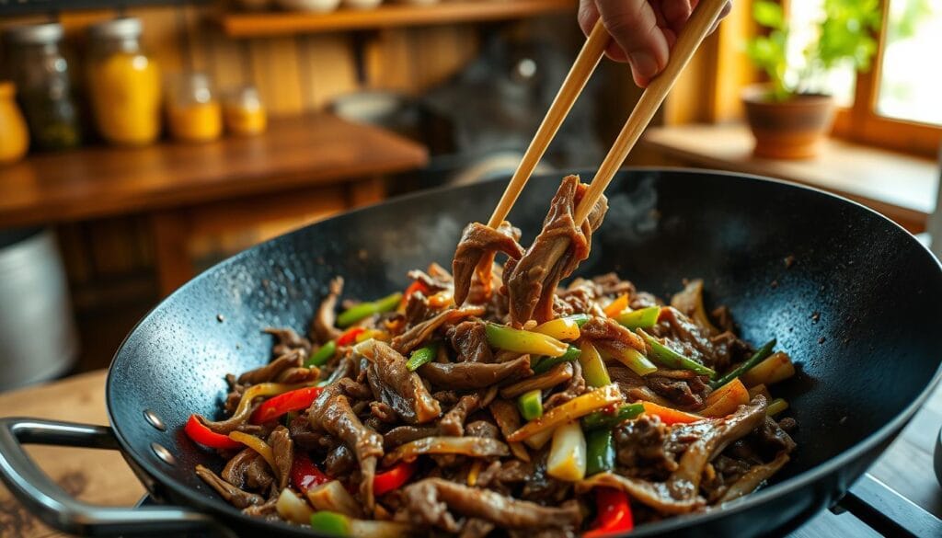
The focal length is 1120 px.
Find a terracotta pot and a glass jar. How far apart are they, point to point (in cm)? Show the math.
Terracotta pot: pixel (787, 122), depth ≈ 160.6 cm
Glass jar: pixel (122, 83), depth ≈ 177.6 cm
Difference across the image ≈ 100.6 cm
Depth difference = 177.6 - 160.6 = 17.0 cm
Straight-line distance = √(difference across the image² + depth difference²) = √(100.6² + 17.0²) = 102.0 cm
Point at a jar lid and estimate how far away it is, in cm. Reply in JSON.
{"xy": [36, 34], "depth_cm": 170.0}
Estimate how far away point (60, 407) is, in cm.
113.4
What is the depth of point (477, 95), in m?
2.054
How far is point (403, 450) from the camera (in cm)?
89.5
